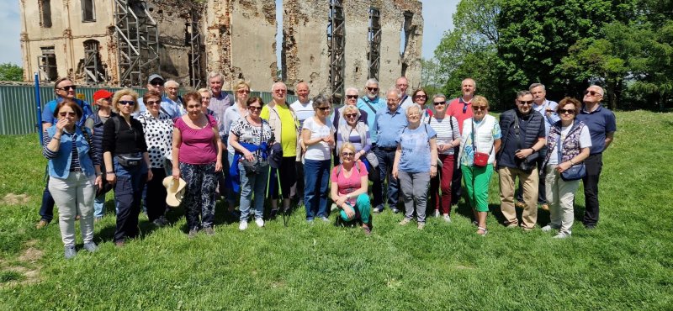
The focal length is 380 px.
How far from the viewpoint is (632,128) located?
51.3 ft

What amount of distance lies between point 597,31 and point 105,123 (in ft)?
113

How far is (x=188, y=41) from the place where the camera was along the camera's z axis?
24.4 metres

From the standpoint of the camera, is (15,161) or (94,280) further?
(15,161)

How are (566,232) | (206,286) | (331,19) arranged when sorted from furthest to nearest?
1. (331,19)
2. (566,232)
3. (206,286)

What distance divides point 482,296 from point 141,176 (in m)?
4.38

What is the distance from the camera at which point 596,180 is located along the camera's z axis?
18.4ft

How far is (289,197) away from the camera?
21.0 ft

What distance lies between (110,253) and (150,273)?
0.82 metres

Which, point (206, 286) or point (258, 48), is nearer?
point (206, 286)

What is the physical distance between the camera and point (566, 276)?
419cm

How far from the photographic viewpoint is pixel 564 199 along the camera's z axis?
5309 millimetres

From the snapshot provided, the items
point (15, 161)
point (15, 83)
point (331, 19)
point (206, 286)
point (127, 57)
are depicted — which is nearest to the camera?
point (206, 286)

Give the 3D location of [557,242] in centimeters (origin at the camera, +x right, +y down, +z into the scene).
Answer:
(295, 116, 510)

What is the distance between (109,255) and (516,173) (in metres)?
5.54

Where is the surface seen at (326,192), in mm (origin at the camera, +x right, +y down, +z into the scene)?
(-155, 600, 6129)

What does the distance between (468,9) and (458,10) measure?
4.17 ft

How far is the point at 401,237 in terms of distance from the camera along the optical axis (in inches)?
211

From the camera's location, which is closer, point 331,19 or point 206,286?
point 206,286

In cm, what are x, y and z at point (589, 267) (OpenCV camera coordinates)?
(291, 129, 440)

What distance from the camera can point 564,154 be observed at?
17.4 ft

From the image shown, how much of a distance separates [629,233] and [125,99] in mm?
7019

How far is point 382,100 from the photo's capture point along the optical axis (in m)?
6.96
